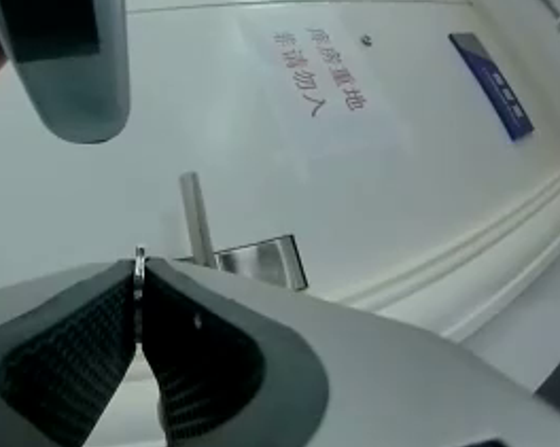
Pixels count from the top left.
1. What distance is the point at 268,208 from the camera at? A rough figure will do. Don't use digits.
forty-four centimetres
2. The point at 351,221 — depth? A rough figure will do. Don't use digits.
forty-eight centimetres
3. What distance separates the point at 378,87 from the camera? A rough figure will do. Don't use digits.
fifty-seven centimetres
